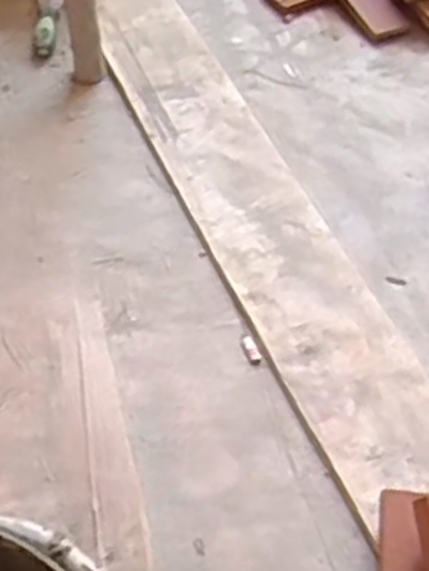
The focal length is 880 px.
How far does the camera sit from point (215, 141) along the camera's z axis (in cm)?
112.9

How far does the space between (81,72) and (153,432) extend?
0.559 metres

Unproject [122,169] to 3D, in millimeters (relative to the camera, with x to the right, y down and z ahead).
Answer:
(-117, -148, 1110)

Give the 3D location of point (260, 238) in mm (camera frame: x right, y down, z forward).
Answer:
(55, -56, 1034)

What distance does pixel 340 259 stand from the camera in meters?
1.026

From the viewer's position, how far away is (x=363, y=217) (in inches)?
42.44

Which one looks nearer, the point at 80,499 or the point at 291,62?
the point at 80,499

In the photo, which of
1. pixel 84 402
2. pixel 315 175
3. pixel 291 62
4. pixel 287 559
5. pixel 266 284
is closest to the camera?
pixel 287 559

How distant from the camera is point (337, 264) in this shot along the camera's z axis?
3.345ft

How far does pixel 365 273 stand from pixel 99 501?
0.401m

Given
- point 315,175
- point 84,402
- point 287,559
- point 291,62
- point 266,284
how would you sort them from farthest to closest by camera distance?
point 291,62 → point 315,175 → point 266,284 → point 84,402 → point 287,559

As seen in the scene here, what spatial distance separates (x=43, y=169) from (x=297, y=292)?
1.186 feet

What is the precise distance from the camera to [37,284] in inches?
38.82

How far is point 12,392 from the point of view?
900 millimetres

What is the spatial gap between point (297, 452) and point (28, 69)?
2.224 feet

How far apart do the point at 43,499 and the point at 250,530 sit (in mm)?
196

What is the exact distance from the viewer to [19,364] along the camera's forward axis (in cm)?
92.1

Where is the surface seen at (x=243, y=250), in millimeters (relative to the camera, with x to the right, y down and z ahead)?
(33, -41, 1021)

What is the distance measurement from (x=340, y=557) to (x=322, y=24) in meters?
0.823

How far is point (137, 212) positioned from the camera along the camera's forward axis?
1.065m

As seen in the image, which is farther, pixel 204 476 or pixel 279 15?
pixel 279 15

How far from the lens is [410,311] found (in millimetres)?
986

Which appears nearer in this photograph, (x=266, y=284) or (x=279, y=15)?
(x=266, y=284)
